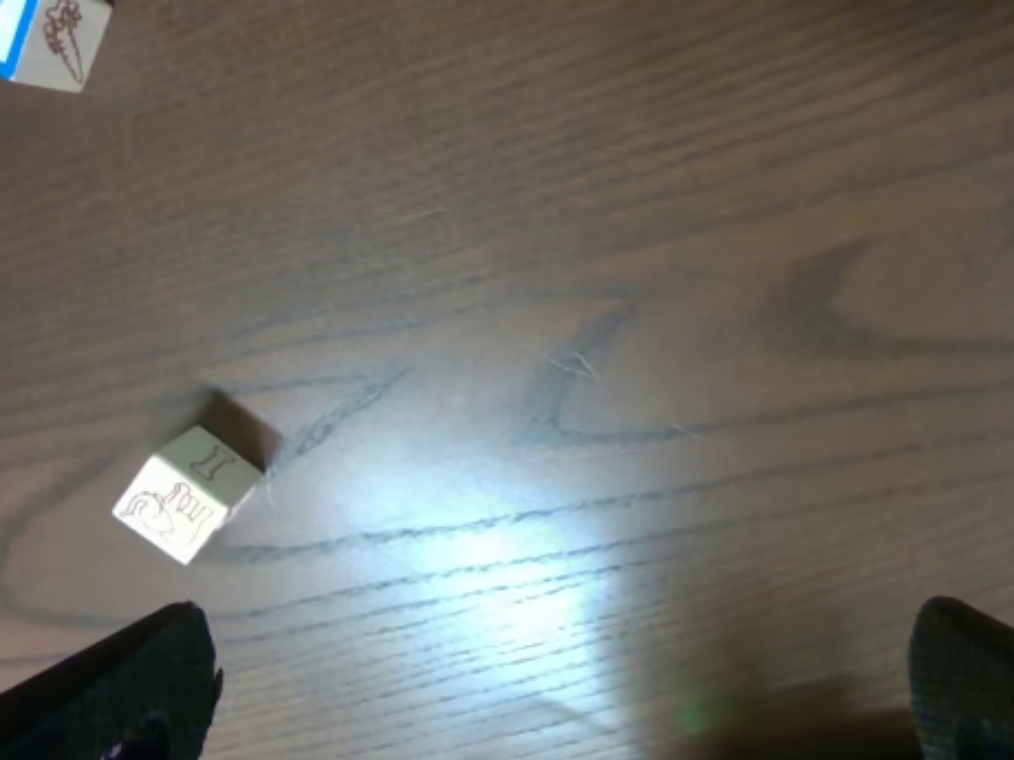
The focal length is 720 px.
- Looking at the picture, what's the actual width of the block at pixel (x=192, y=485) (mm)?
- 31 millimetres.
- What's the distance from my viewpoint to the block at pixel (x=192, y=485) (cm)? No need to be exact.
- 23 centimetres.
